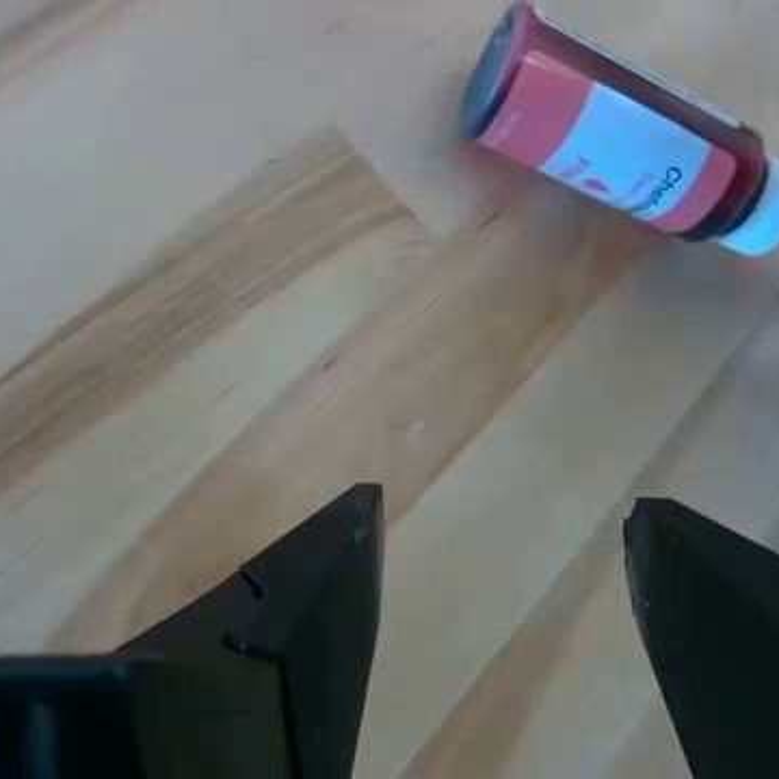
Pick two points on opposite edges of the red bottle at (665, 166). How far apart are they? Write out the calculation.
Real span: about 3.3 cm
Endpoints: (636, 220), (701, 103)
Span in pixels = sqrt((701 - 636)^2 + (220 - 103)^2) = 134 px
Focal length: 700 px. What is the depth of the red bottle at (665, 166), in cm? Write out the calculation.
Distance = focal length * real span / span in pixels = 700 * 3.3 / 134 = 17.2 cm
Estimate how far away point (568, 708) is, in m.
0.189
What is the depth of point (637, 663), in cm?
19.8
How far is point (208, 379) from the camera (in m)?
0.163
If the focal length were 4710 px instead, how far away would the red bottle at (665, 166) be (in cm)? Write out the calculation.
Distance = focal length * real span / span in pixels = 4710 * 3.3 / 134 = 116.0 cm
